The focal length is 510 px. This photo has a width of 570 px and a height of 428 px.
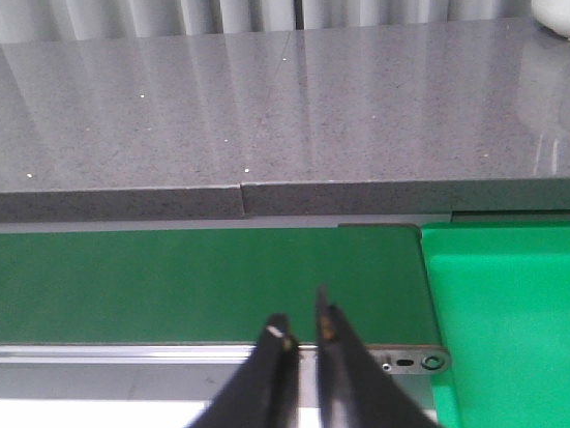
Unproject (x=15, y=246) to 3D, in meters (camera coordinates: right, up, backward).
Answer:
(-0.269, -0.032, -0.519)

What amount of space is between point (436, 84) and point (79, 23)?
2.599 ft

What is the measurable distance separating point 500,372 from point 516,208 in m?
0.175

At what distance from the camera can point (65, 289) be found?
0.458 meters

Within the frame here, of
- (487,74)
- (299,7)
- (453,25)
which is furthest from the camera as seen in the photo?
(299,7)

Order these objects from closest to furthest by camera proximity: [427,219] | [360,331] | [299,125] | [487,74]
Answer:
[360,331]
[427,219]
[299,125]
[487,74]

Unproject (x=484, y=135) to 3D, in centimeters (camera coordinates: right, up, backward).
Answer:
(23.2, 9.1, -58.9)

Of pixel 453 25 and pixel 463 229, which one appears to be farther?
pixel 453 25

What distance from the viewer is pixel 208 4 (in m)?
1.096

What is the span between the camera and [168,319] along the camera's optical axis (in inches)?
16.33

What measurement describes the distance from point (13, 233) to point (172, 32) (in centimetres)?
73.4

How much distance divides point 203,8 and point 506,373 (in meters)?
0.949

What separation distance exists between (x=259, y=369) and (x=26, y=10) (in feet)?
4.166

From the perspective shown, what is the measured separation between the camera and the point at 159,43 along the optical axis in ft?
3.489

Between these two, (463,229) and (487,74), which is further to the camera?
(487,74)

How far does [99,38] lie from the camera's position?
1.133m

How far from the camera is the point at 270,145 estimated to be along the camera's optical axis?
0.614 metres

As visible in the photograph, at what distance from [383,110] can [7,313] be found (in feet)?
1.601

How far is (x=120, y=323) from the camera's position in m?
0.416

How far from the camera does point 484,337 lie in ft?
1.516

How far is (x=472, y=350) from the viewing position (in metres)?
0.451

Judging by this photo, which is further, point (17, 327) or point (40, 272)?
point (40, 272)

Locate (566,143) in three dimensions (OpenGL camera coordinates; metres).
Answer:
(0.308, 0.077, -0.556)
